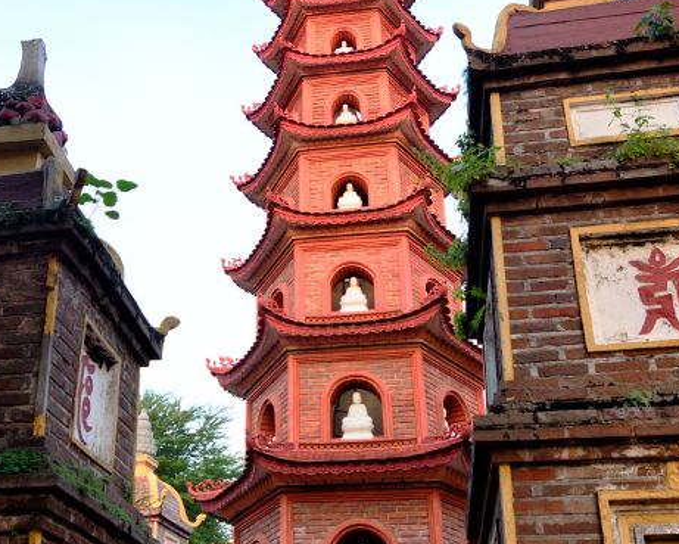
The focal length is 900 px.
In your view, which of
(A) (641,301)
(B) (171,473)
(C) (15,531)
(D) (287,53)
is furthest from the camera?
(B) (171,473)

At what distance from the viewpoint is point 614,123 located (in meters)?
7.88

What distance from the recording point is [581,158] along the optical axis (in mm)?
7699

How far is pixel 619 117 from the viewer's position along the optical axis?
7901mm

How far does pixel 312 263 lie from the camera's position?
59.8ft

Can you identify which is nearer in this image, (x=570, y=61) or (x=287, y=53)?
(x=570, y=61)

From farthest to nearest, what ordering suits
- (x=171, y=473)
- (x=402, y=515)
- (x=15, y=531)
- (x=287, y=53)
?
(x=171, y=473), (x=287, y=53), (x=402, y=515), (x=15, y=531)

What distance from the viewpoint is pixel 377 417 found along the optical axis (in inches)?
669

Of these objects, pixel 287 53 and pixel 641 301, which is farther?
pixel 287 53

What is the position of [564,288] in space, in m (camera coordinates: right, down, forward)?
(1.69, 0.13, 6.95)

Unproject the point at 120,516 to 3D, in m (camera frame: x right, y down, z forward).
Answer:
(-1.72, 1.92, 6.84)

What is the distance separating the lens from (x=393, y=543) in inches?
608

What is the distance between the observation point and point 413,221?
18.3 metres

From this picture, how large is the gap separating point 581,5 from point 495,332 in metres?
3.56

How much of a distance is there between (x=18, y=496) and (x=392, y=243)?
13202 millimetres

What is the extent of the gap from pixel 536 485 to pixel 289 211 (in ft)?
41.6

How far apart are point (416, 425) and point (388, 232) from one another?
4.13m

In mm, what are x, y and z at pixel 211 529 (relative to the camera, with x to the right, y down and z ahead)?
(-4914, 9860, 33596)

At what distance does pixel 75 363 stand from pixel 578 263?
13.0ft

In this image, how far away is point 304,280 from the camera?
18.1 metres

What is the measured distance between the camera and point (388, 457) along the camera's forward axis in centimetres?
1546

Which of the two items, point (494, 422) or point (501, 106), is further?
point (501, 106)

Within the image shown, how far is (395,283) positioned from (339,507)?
4.63 metres
